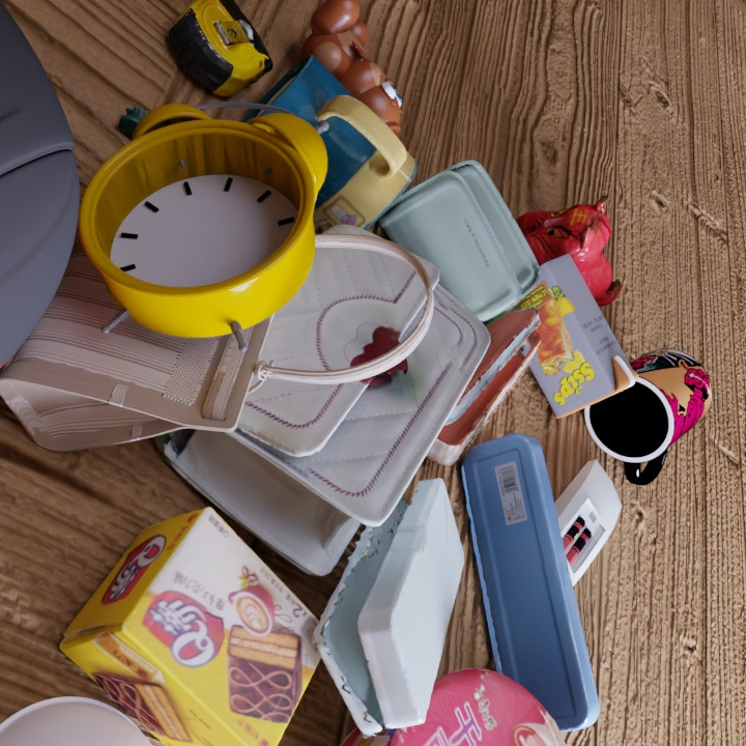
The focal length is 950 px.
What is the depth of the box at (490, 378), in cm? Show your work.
Opposite edges: (525, 309), (451, 465)
Actual size ≈ 13.4 cm
Size in pixels = √((525 − 451)² + (465 − 309)²) = 173 px
Distance = focal length × actual size ÷ size in pixels = 950 × 13.4 ÷ 173 = 73.6 cm
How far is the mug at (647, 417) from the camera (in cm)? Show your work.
Opposite edges: (698, 361), (607, 454)
Actual size ≈ 12.0 cm
Size in pixels = √((698 − 607)² + (454 − 361)²) = 130 px
Distance = focal length × actual size ÷ size in pixels = 950 × 12.0 ÷ 130 = 87.7 cm
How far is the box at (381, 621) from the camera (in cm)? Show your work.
Opposite edges: (429, 478), (365, 735)
Actual size ≈ 15.8 cm
Size in pixels = √((429 − 365)² + (735 − 478)²) = 265 px
Distance = focal length × actual size ÷ size in pixels = 950 × 15.8 ÷ 265 = 56.6 cm
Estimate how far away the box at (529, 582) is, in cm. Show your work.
Opposite edges: (495, 439), (561, 731)
Actual size ≈ 21.6 cm
Size in pixels = √((561 − 495)² + (731 − 439)²) = 299 px
Distance = focal length × actual size ÷ size in pixels = 950 × 21.6 ÷ 299 = 68.6 cm
